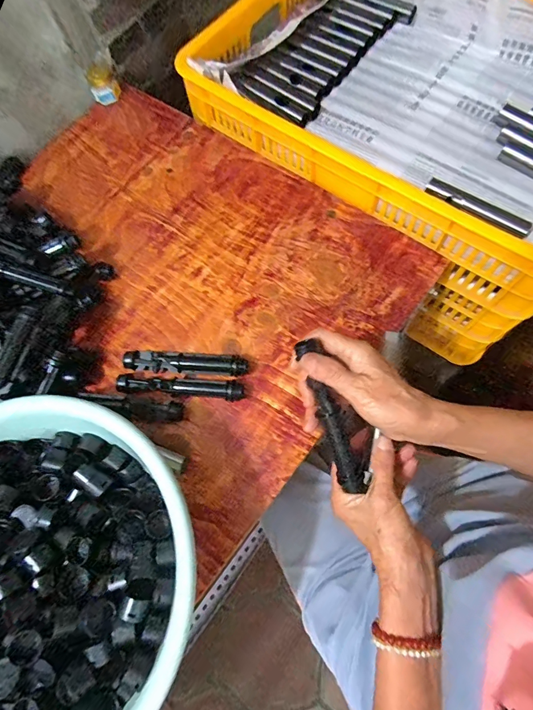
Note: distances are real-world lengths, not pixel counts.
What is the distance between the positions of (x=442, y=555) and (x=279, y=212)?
0.44m

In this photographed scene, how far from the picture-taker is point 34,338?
0.43 meters

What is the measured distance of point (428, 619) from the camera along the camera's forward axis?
301 mm

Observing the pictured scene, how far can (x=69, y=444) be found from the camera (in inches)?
15.54

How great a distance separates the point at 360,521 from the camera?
1.095 feet

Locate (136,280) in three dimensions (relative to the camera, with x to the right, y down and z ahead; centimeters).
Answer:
(-17.3, -9.9, 51.3)

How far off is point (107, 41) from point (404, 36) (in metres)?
0.51

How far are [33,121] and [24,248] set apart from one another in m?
0.28

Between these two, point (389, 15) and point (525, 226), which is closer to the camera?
point (525, 226)

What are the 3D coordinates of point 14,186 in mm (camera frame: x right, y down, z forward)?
(-347, -233, 532)

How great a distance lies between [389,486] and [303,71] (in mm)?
642

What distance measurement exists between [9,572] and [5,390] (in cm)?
17.2

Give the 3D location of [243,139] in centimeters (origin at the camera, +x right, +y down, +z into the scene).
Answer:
(-3.5, -32.7, 58.4)

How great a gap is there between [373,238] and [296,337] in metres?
0.17

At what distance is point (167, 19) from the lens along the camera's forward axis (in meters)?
0.74

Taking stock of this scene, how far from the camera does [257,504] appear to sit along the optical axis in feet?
1.33

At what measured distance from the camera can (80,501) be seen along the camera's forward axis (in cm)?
37.0

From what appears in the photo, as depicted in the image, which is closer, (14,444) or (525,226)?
(14,444)

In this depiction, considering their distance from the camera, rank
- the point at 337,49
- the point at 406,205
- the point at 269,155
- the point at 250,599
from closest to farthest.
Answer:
the point at 406,205, the point at 269,155, the point at 337,49, the point at 250,599

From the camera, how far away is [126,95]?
2.136ft

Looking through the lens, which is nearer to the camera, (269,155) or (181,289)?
(181,289)

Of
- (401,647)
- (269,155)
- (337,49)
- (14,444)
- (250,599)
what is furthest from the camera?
(250,599)

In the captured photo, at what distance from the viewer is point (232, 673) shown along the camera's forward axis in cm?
93.7
